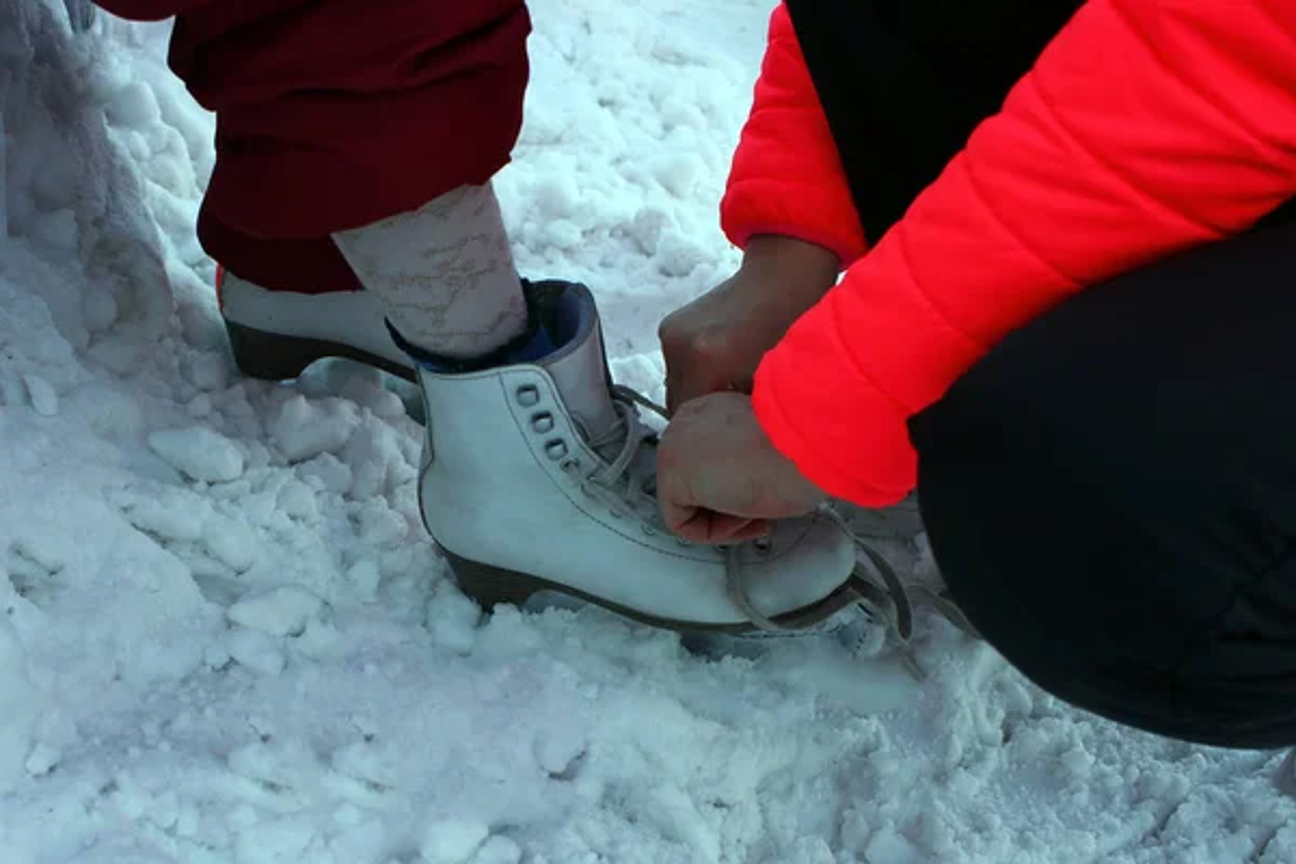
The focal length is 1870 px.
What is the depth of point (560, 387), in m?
1.148
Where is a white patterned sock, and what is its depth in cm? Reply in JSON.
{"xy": [443, 273], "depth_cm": 110.9}
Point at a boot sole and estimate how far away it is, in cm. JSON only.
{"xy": [528, 586], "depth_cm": 119.3}
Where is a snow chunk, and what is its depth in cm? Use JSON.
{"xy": [199, 454], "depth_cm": 120.5}
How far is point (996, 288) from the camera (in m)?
0.909
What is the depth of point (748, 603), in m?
1.154
